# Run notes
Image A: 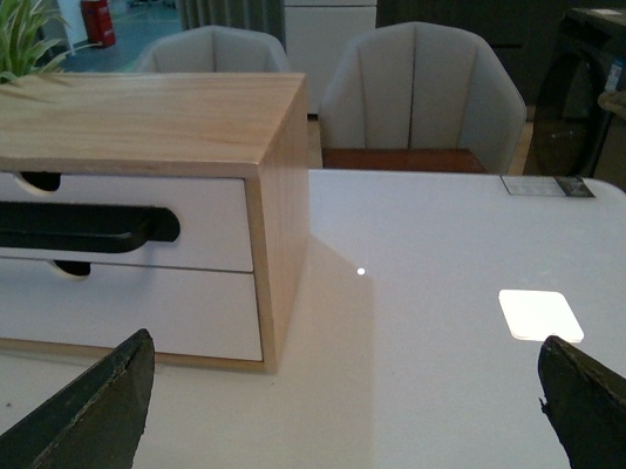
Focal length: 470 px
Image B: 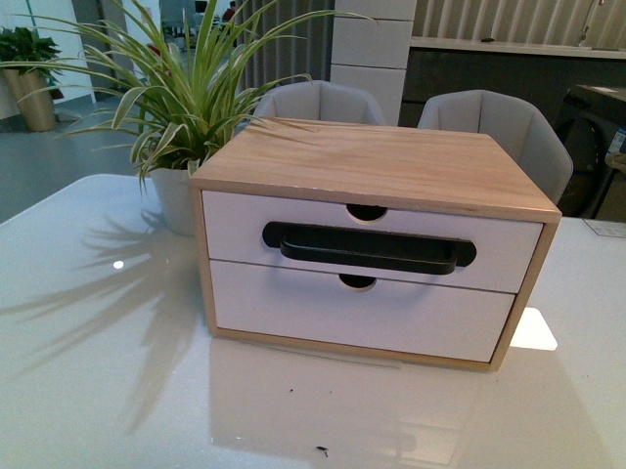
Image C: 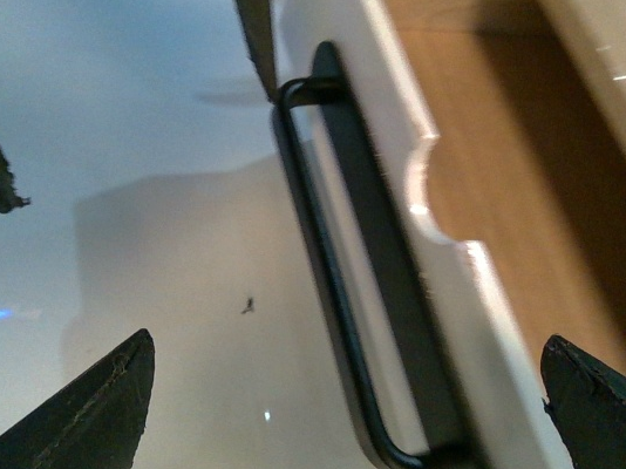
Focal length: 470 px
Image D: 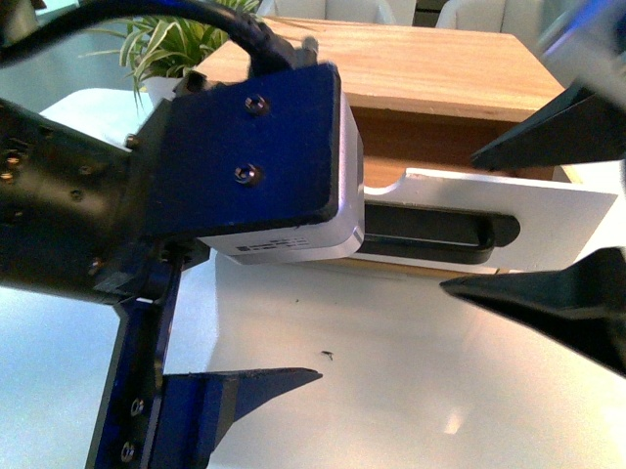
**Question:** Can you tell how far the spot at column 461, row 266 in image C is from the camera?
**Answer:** 0.152 m from the camera.

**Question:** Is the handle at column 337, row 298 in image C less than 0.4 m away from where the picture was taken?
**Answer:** yep

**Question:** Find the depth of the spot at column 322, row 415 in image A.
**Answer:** It's roughly 0.406 m from the lens.

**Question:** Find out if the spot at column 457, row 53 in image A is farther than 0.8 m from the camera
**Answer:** yep

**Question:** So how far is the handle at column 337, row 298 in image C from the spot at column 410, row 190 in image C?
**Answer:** Somewhere around 0.048 m.

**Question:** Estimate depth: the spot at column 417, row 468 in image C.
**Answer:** Around 0.149 m.

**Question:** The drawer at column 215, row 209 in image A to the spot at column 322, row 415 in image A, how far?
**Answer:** Roughly 0.206 m in a straight line.

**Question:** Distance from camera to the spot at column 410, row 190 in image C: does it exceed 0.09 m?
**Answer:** yep

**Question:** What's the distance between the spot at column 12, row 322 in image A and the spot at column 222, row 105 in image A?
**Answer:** roughly 0.287 m

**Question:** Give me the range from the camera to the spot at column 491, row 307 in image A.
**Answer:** About 0.532 m from the camera.

